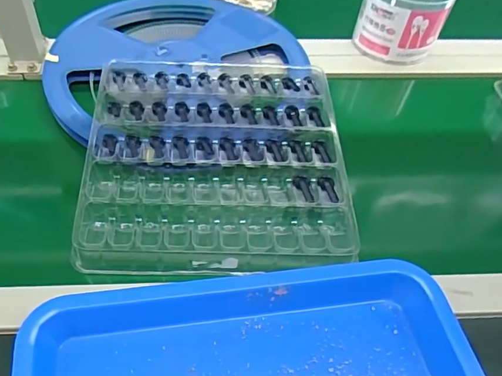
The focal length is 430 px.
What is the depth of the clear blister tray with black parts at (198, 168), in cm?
44.0
